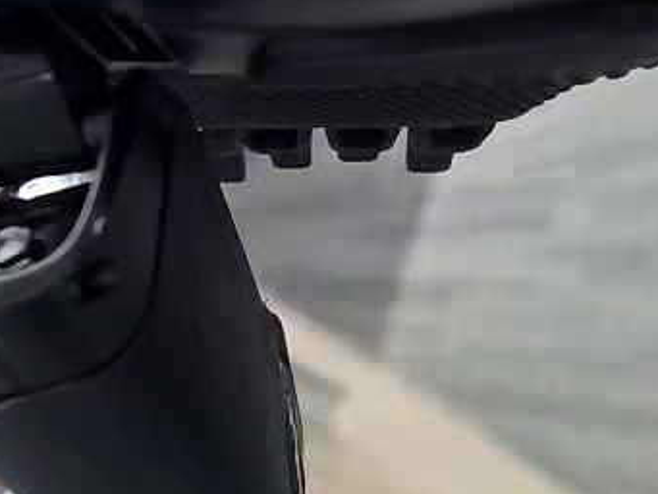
**For this image, determine the depth of point (550, 265). I need it in centimetres.**
95.4

**Between point (483, 107) and point (574, 363), how much farther out is the latter (centimetres)?**
77.4

**So how far away from us is point (483, 271) in this picture (centimetres)?**
103.3

**18 centimetres — is point (334, 107) closer than that to the camera? True or false?**
True

